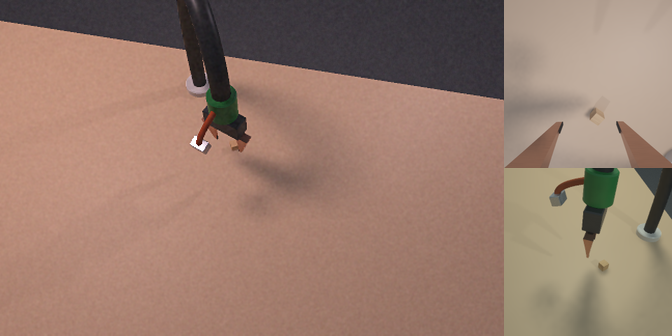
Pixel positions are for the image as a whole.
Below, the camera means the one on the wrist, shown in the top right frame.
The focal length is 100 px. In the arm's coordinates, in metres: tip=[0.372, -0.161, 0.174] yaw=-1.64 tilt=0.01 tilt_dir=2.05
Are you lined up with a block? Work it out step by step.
Block: pixel (596, 116)
Spot straight below the gripper: (589, 95)
Error right in the image ≈ 0.013 m
Error up in the image ≈ -0.035 m
Image right, in the arm's axes = (cos(yaw), sin(yaw)) = (cos(-1.64), sin(-1.64)) = (-0.069, -0.998)
Image up, in the arm's axes = (-sin(yaw), cos(yaw)) = (0.998, -0.069)
Move = error right × image right + error up × image up = 0.013 × (-0.069, -0.998) + (-0.035) × (0.998, -0.069) = (-0.036, -0.011) m
Goal = tip + move = (0.372, -0.161) + (-0.036, -0.011) = (0.336, -0.172) m
Distance to move = √((-0.036)² + (-0.011)²) = 0.038 m
Lined up (within 0.02 m)? 0.038 ≥ 0.02, so no
